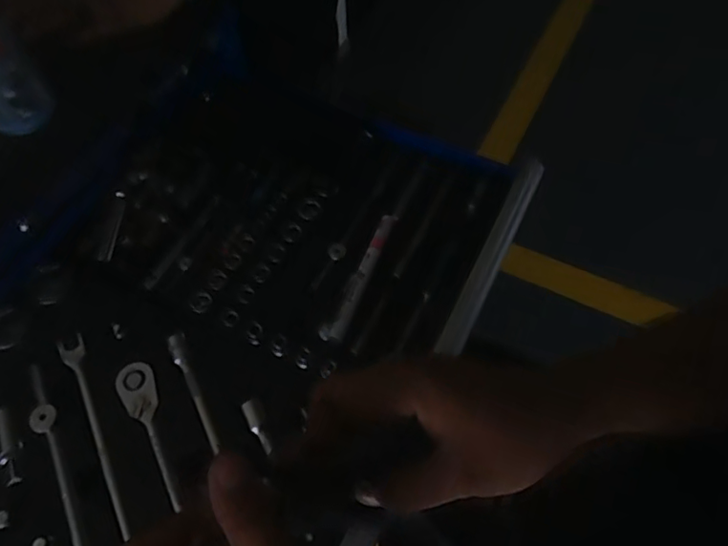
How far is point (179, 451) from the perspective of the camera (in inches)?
18.38

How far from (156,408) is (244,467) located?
27.1cm

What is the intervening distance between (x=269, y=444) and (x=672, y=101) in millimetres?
984

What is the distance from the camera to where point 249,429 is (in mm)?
478

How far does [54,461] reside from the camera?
0.463 m

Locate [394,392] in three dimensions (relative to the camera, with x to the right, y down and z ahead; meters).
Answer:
(0.014, 0.058, 0.274)

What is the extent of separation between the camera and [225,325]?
51.7 cm

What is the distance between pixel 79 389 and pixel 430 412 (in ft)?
1.178

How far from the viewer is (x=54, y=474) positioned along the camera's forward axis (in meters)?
0.459

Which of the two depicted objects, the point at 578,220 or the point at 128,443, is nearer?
the point at 128,443

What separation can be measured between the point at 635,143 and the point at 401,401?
1.141 metres

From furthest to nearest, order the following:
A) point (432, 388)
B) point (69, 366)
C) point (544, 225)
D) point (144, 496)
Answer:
1. point (544, 225)
2. point (69, 366)
3. point (144, 496)
4. point (432, 388)

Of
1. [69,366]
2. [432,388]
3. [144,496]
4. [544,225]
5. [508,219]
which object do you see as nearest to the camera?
[432,388]

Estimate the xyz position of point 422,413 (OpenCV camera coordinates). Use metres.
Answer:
(0.028, 0.068, 0.274)

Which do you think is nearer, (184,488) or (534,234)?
(184,488)

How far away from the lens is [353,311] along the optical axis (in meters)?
0.513

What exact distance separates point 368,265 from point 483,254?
119mm

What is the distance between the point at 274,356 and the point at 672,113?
94.6 centimetres

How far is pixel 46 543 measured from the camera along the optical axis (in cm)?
42.9

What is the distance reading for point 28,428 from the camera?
18.69 inches

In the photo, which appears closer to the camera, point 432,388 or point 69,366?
point 432,388

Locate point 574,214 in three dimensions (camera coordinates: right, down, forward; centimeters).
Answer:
(49.2, -13.7, 133.3)

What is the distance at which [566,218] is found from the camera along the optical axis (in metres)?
1.315
